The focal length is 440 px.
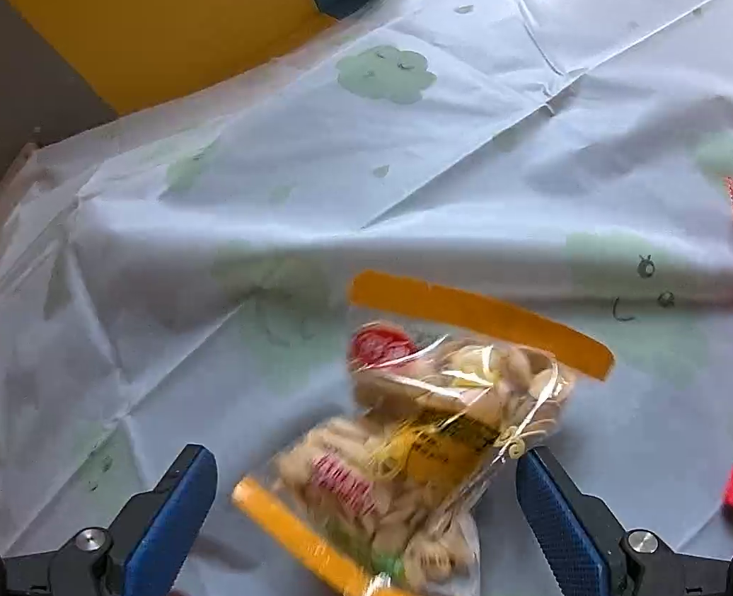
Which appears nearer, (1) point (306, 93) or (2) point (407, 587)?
(2) point (407, 587)

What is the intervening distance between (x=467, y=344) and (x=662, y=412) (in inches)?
2.79

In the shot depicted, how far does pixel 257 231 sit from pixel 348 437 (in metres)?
0.096

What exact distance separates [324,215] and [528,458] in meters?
0.123

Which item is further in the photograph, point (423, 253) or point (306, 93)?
point (306, 93)

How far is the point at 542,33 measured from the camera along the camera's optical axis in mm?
194

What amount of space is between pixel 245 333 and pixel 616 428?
0.460 feet

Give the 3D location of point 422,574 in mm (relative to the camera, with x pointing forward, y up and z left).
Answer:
(97, -72, -15)

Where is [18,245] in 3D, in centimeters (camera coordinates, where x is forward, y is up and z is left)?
(28.5, 5.2, 30.0)

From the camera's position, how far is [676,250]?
123mm

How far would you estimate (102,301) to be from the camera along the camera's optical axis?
0.206 meters

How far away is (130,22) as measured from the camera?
1.661 feet

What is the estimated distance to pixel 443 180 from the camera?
0.170 meters

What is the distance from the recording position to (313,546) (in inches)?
4.18

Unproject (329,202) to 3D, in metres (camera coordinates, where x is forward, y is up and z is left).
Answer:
(0.184, 0.041, 0.016)

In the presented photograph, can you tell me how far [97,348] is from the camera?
201mm

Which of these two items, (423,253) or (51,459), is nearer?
(423,253)

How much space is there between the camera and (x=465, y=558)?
0.317 feet

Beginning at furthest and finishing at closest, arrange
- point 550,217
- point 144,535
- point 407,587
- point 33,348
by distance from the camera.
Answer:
point 33,348, point 550,217, point 407,587, point 144,535

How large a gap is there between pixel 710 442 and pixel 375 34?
27.1cm

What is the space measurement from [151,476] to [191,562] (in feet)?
0.132

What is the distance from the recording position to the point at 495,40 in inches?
7.91

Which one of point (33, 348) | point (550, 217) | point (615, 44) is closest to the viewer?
point (550, 217)
